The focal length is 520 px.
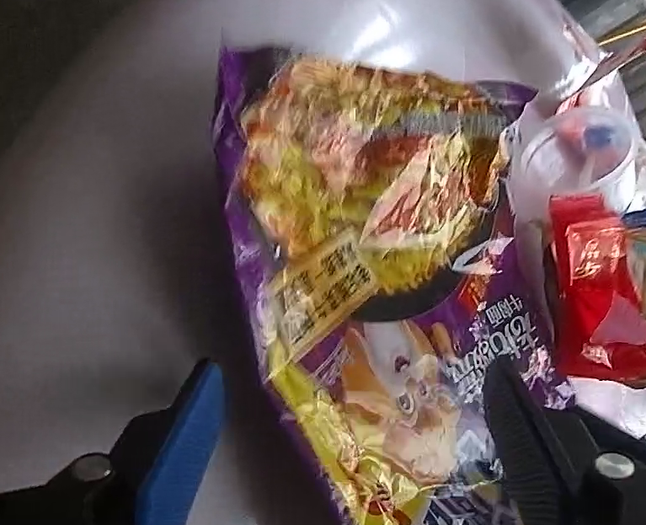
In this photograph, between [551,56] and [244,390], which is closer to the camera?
[244,390]

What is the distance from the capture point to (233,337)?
0.512 feet

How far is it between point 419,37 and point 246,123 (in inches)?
7.72

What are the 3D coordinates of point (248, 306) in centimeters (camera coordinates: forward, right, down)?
(13.8, -2.0, 1.2)

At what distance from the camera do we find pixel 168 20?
17.7 cm

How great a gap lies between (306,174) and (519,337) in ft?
0.471

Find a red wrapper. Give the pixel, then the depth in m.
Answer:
[600,286], 0.252 m

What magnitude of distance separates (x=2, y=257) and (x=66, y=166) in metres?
0.034

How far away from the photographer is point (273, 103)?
0.148 metres

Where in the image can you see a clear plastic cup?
(579,149)

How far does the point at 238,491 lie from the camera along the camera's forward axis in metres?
0.138

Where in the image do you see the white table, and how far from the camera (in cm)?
[86, 209], 13.8 cm

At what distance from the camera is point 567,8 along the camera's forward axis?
1.000 metres

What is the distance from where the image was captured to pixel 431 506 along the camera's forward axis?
15.1 cm

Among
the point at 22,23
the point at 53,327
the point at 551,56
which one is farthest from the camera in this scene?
the point at 22,23

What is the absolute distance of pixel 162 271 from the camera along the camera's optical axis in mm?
148

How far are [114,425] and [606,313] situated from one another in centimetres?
24.2

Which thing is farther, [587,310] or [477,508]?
[587,310]

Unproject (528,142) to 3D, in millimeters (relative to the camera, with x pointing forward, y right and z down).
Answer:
(342, 146, -85)

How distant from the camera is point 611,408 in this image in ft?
0.946
